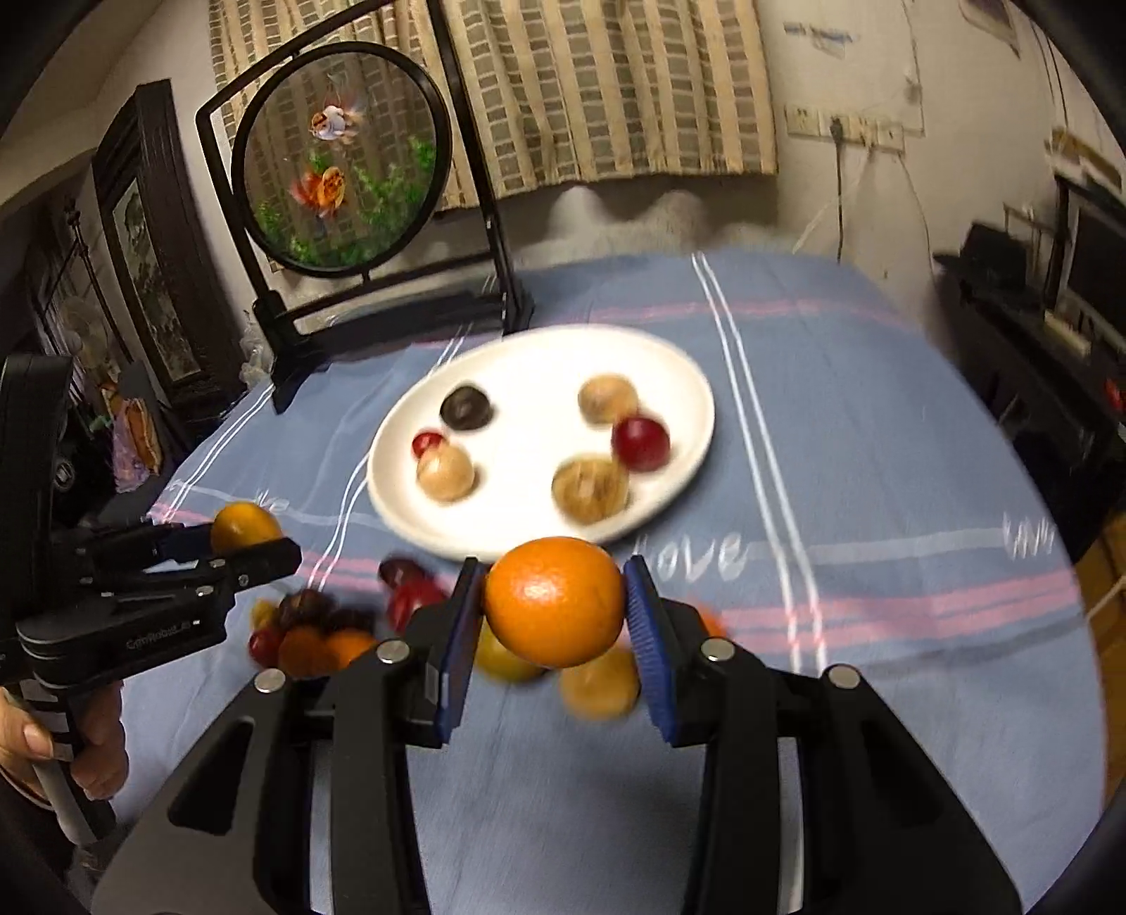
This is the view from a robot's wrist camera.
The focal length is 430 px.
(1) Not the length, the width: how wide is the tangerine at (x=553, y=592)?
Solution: 3.6 cm
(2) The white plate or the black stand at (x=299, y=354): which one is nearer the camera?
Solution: the white plate
